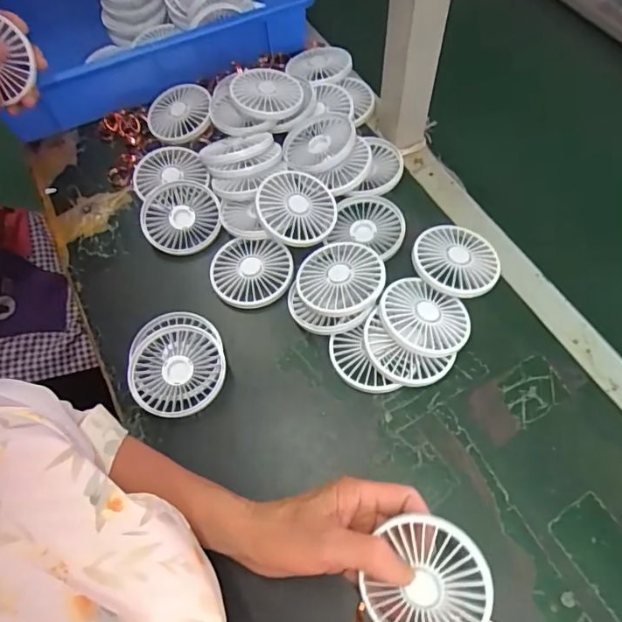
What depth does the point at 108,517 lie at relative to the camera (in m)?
0.251

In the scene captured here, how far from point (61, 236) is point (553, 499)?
57.7cm

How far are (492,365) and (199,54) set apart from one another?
52.0 centimetres

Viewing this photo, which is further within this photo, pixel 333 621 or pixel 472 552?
pixel 333 621

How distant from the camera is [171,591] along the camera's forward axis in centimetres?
25.9

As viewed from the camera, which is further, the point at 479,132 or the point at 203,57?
the point at 479,132

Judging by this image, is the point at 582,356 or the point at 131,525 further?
the point at 582,356

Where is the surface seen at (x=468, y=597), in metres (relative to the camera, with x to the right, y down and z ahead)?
(0.102, 0.185, 0.312)

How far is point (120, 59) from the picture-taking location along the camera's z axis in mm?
615

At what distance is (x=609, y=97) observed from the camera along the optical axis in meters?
0.774

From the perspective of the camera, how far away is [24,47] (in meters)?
0.522

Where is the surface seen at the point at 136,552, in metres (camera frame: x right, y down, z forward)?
(-0.091, 0.126, 0.254)

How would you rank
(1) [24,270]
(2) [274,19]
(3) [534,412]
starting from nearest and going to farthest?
1. (3) [534,412]
2. (2) [274,19]
3. (1) [24,270]

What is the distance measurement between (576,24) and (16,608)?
0.930 m

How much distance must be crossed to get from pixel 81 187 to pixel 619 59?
776 millimetres

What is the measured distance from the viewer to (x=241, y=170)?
55.1 cm

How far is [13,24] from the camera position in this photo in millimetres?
516

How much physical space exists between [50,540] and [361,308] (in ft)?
1.019

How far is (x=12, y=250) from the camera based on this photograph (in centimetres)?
74.8

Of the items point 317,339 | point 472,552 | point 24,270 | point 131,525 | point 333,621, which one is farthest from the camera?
point 24,270

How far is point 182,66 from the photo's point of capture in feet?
2.096

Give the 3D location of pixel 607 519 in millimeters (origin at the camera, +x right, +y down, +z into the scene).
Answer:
(238, 167, 388)

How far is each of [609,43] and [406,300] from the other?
22.30 inches
